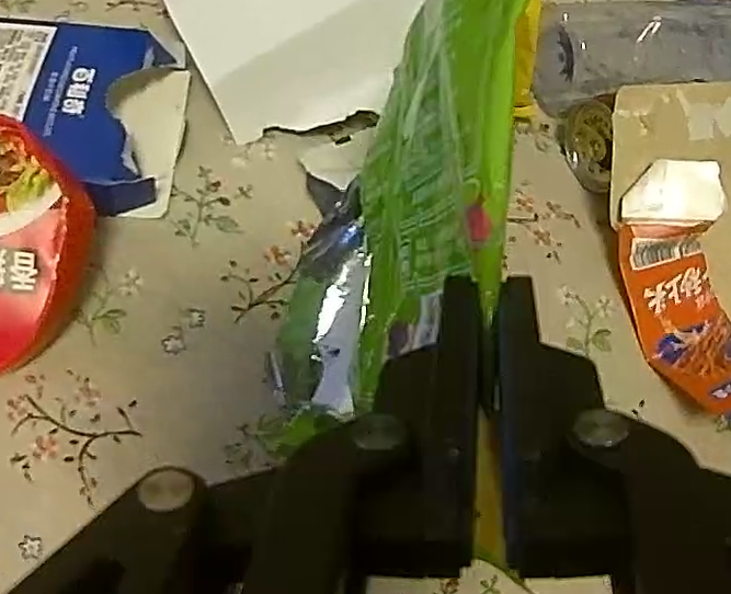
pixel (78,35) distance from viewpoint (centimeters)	29.5
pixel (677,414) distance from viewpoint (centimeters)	28.8
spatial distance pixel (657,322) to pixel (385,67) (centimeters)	18.1
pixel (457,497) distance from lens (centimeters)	7.6
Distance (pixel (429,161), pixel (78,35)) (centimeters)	24.0
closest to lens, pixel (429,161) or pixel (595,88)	pixel (429,161)
